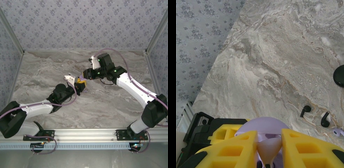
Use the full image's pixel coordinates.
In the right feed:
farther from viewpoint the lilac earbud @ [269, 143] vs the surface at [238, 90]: surface at [238, 90]
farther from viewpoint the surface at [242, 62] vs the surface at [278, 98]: surface at [242, 62]
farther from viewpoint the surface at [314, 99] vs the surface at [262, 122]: surface at [314, 99]
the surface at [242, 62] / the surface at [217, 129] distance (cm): 39.3
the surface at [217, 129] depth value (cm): 13.5
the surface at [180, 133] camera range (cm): 14.4
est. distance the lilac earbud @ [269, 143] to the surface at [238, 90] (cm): 40.1
